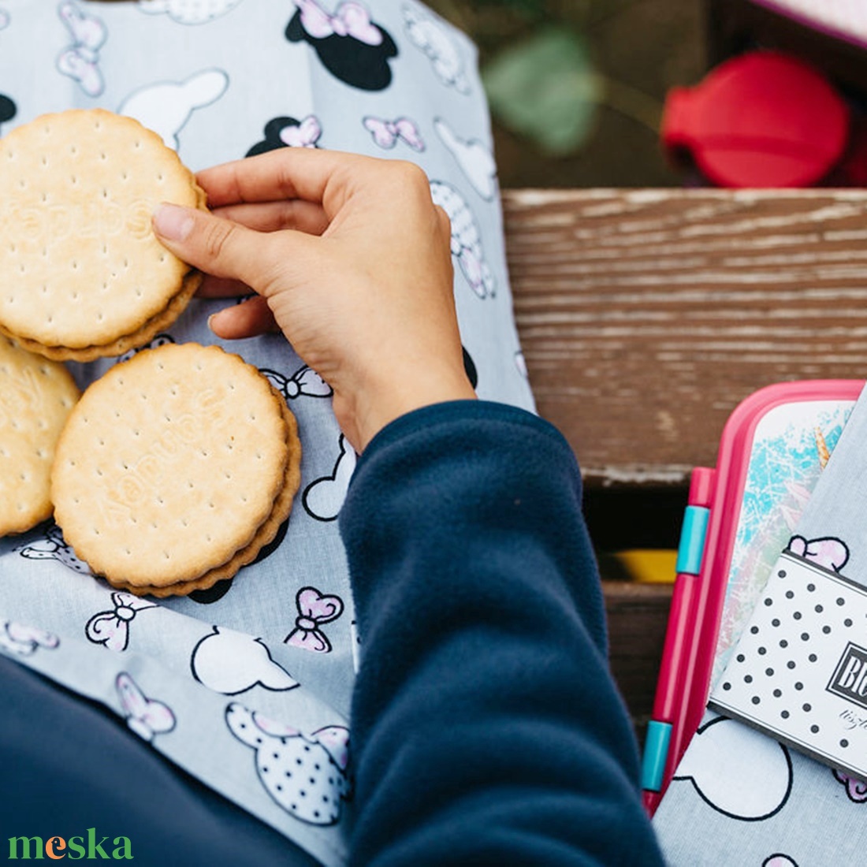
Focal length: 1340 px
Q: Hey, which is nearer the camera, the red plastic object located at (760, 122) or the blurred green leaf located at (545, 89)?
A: the red plastic object
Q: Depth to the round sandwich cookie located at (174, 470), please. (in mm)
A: 340 mm
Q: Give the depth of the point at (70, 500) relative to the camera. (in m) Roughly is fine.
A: 0.34 m
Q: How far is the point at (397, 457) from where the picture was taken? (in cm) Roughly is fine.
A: 29 cm
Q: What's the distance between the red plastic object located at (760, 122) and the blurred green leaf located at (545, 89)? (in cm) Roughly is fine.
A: 14 cm
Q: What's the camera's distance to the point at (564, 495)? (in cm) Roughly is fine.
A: 29 cm
